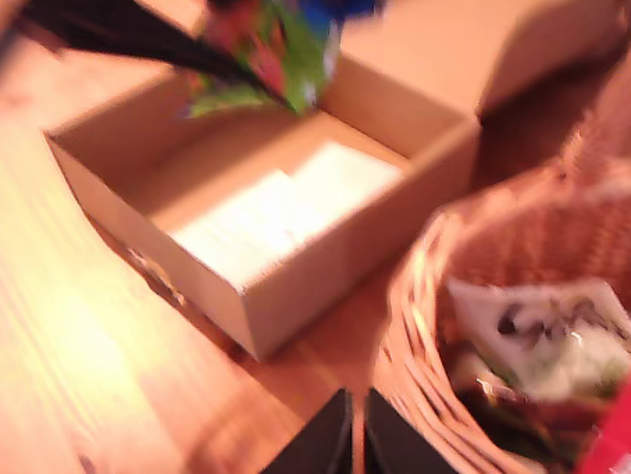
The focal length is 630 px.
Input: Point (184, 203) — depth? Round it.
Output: 46 centimeters
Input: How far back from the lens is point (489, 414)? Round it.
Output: 28 centimeters
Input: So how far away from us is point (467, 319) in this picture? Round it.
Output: 30 centimeters
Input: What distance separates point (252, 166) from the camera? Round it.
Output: 49 centimeters
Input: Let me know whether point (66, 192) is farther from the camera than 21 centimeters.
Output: yep
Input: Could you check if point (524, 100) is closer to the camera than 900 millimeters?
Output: yep
